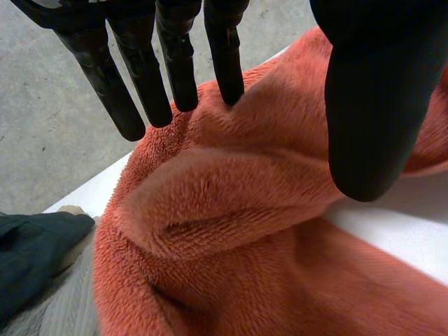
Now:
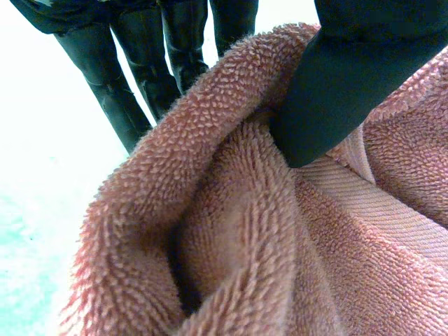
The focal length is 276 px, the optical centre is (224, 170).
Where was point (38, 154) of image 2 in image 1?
out of view
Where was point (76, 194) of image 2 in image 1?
out of view
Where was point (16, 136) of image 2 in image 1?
out of view
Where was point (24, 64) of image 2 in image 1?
out of view
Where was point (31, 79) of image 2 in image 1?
out of view
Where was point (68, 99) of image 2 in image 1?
out of view
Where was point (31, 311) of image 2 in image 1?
out of view
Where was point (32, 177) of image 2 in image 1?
out of view
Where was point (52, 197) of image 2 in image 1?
out of view
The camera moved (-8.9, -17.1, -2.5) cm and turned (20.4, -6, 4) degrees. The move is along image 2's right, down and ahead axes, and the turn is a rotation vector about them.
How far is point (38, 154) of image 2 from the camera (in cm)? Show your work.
Same point in image 1: out of view, so can't triangulate
Depth ≈ 56.2 cm
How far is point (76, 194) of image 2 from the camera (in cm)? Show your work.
Same point in image 1: out of view, so can't triangulate
Depth ≈ 57.8 cm
